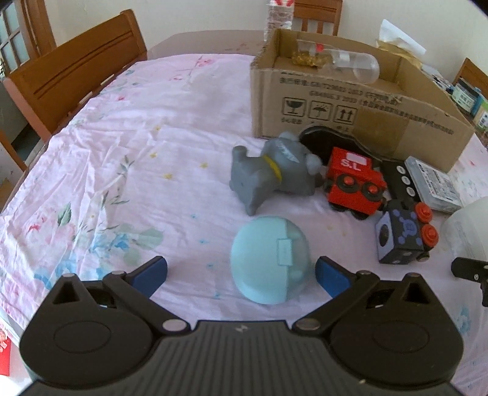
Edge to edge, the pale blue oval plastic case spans 1.9 in.
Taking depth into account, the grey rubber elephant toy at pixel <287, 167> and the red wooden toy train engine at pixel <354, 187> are 2.1 in apart.
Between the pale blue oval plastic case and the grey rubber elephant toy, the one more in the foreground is the pale blue oval plastic case.
